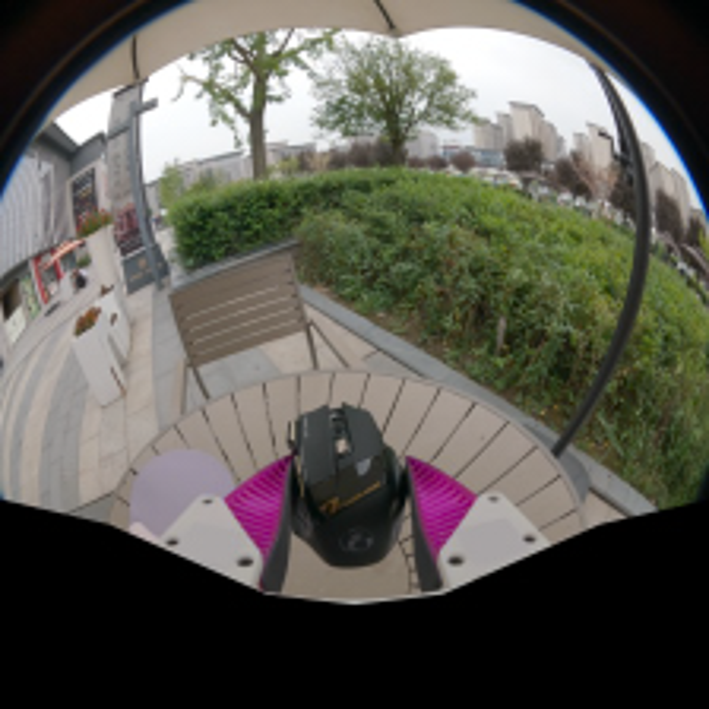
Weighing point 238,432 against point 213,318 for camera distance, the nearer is point 238,432.
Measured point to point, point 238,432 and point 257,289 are 63.1cm apart.
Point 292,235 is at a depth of 331.3cm.
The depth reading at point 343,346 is 85.2cm.
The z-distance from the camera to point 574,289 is 105.7cm.
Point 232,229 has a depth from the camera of 280.1cm.
